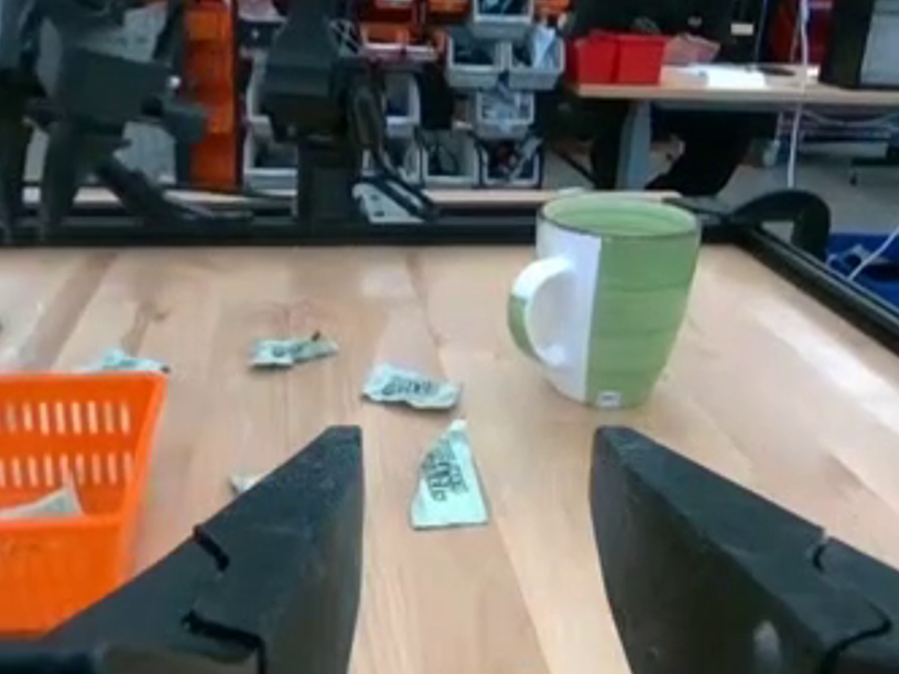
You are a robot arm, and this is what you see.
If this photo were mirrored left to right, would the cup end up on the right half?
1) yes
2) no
2
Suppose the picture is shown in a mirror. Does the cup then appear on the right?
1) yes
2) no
2
